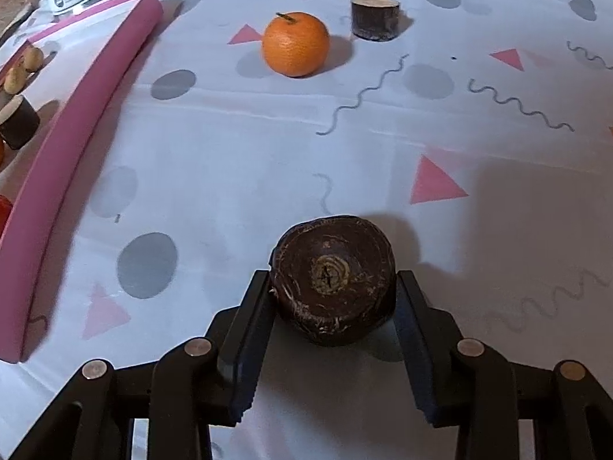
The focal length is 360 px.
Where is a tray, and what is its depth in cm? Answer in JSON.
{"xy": [37, 186], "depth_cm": 13.9}
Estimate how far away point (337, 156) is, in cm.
16.6
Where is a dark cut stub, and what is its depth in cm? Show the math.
Location: (332, 277)
Edge pixels: (324, 218), (343, 344)
Apparent size = √((343 − 324)² + (344 − 218)²) = 127 px
True size ≈ 4.1 cm
Depth = focal length × true size ÷ apparent size = 360 × 4.1 ÷ 127 = 11.6 cm
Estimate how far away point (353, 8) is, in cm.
21.7
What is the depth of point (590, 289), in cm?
11.9
